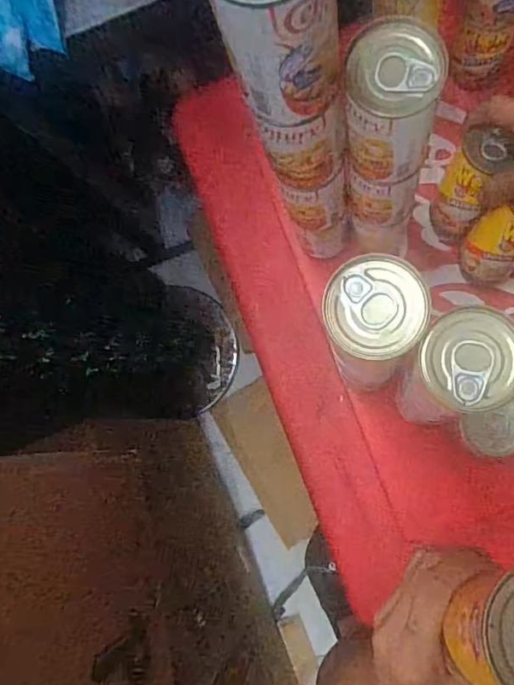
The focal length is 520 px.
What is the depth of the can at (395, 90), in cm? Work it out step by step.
Edges: (402, 17), (389, 183)
Physical size ≈ 9.7 cm
Apparent size = √((402 - 389)² + (183 - 17)²) = 167 px
Distance = focal length × physical size / apparent size = 520 × 9.7 / 167 = 30.2 cm
